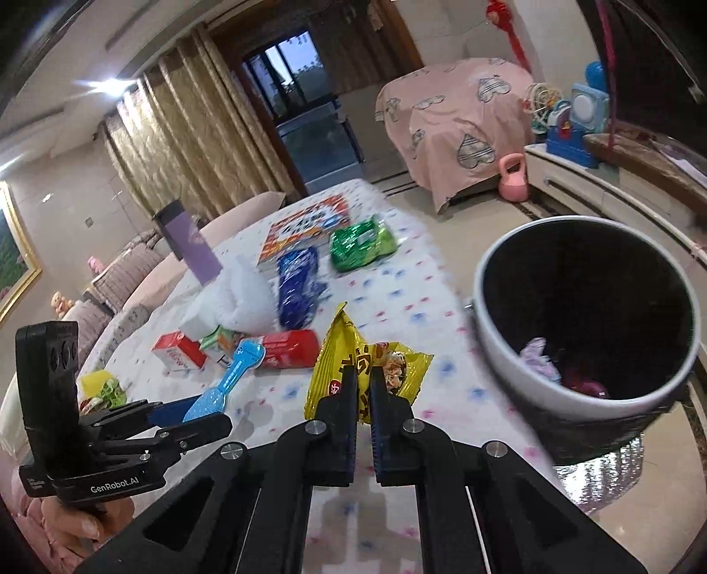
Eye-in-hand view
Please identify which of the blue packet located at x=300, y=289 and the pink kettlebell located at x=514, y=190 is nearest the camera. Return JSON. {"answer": "blue packet"}
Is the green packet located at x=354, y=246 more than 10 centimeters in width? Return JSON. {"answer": false}
